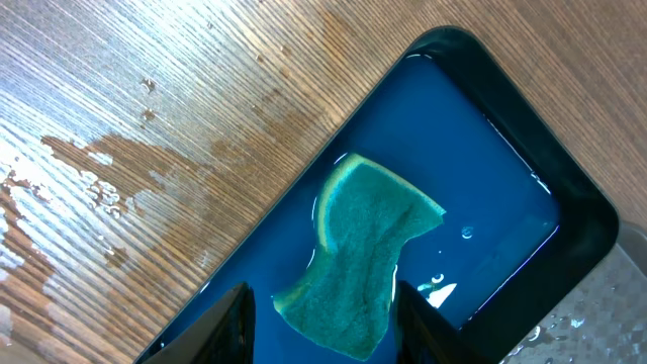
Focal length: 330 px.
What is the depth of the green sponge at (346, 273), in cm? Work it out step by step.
Actual span ≈ 11.5 cm
Endpoints: (312, 341), (397, 175)
Apparent span = sqrt((397 - 312)^2 + (341 - 175)^2) = 186 px
Distance = focal length * actual span / apparent span = 330 * 11.5 / 186 = 20.4 cm
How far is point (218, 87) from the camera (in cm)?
19.0
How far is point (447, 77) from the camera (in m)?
0.20
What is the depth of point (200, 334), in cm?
6.4
